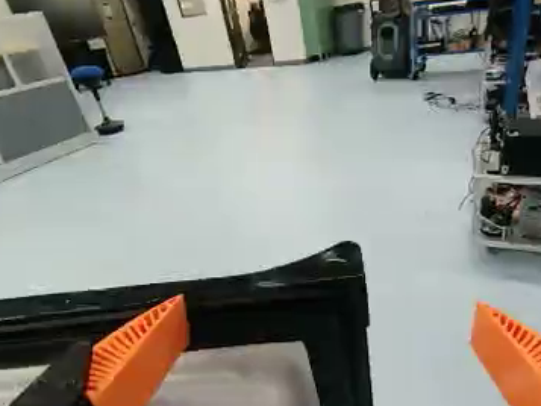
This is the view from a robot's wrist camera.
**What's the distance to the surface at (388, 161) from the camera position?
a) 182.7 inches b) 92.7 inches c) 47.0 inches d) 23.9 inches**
b) 92.7 inches

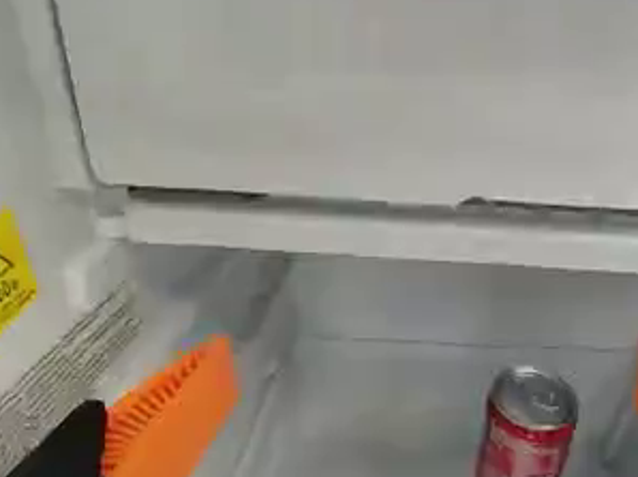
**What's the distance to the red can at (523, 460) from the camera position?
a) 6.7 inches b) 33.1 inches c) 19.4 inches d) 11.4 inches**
d) 11.4 inches

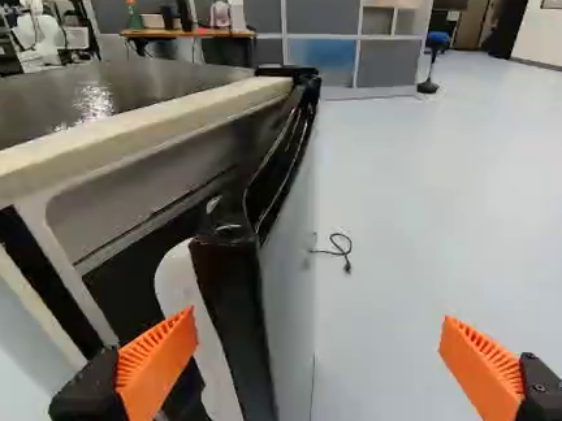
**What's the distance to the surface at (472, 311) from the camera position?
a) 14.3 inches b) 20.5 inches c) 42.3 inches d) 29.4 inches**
c) 42.3 inches

